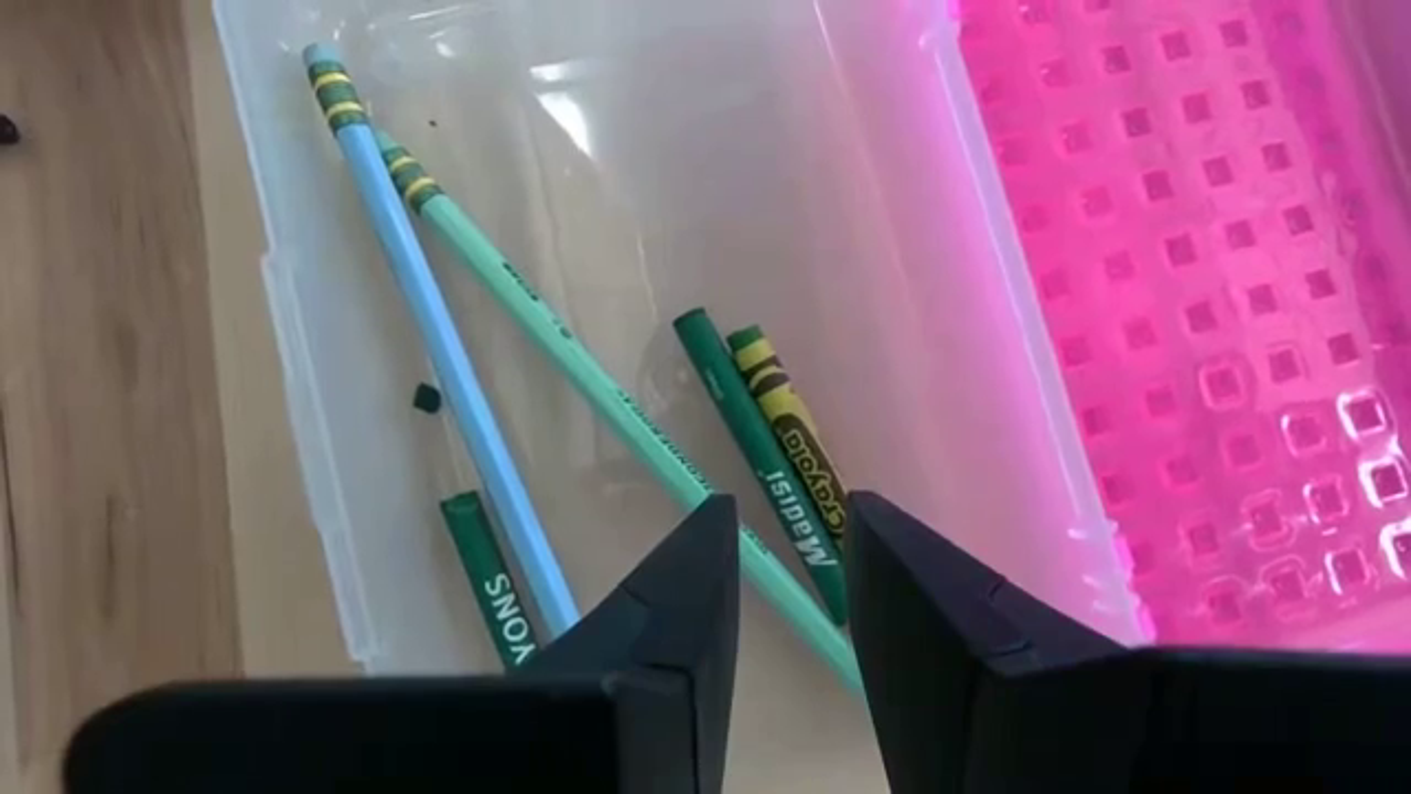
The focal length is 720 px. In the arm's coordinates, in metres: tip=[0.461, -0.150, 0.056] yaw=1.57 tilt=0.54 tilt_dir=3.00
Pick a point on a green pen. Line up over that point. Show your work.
Green pen: at (708, 351)
Where the gripper would land: (745, 523)
Error right in the picture ≈ -0.009 m
Error up in the picture ≈ 0.036 m
Picture right, in the arm's axes = (cos(yaw), sin(yaw)) = (cos(1.57), sin(1.57)) = (0.001, 1.000)
Picture up, in the arm's axes = (-sin(yaw), cos(yaw)) = (-1.000, 0.001)
Move = error right * picture right + error up * picture up = -0.009 * (0.001, 1.000) + 0.036 * (-1.000, 0.001) = (-0.036, -0.009) m
New position = tip + move = (0.461, -0.150) + (-0.036, -0.009) = (0.425, -0.159) m
Length of the move = sqrt((-0.036)^2 + (-0.009)^2) = 0.037 m
Already lined up (within 0.02 m)? 0.037 >= 0.02, so no
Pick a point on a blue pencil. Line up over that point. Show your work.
Blue pencil: at (340, 102)
Where the gripper would land: (745, 523)
Error right in the picture ≈ -0.089 m
Error up in the picture ≈ 0.088 m
Picture right, in the arm's axes = (cos(yaw), sin(yaw)) = (cos(1.57), sin(1.57)) = (0.001, 1.000)
Picture up, in the arm's axes = (-sin(yaw), cos(yaw)) = (-1.000, 0.001)
Move = error right * picture right + error up * picture up = -0.089 * (0.001, 1.000) + 0.088 * (-1.000, 0.001) = (-0.088, -0.089) m
New position = tip + move = (0.461, -0.150) + (-0.088, -0.089) = (0.373, -0.239) m
Length of the move = sqrt((-0.088)^2 + (-0.089)^2) = 0.125 m
Already lined up (within 0.02 m)? 0.125 >= 0.02, so no
